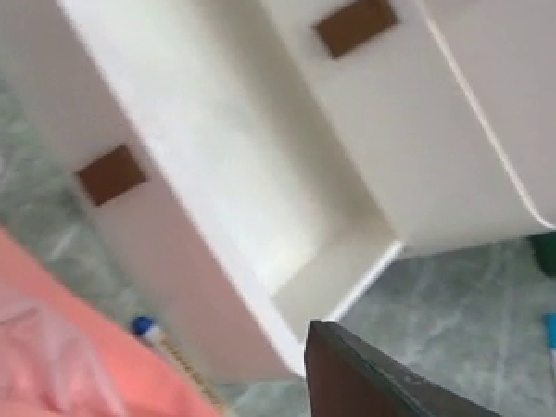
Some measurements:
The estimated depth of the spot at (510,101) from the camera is 34.2 centimeters.
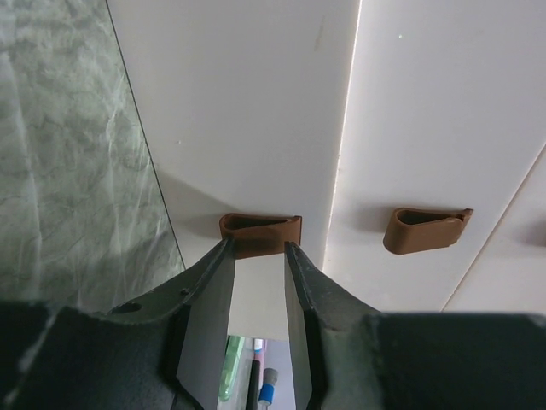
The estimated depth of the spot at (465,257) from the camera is 16.8 centimeters.
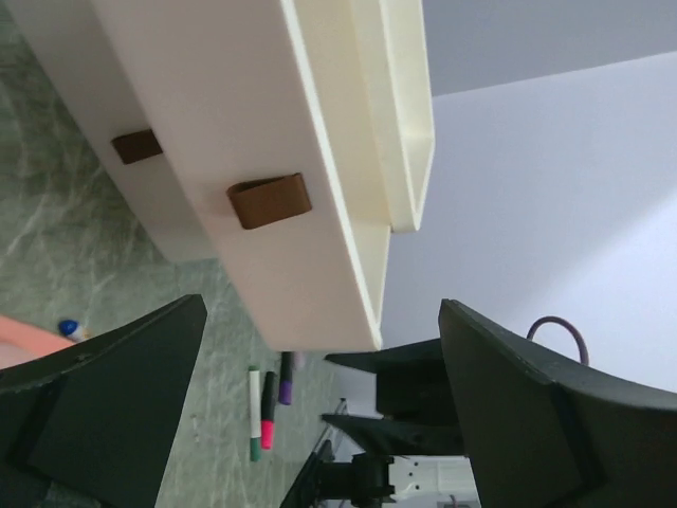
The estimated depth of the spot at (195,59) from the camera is 16.7 centimeters.
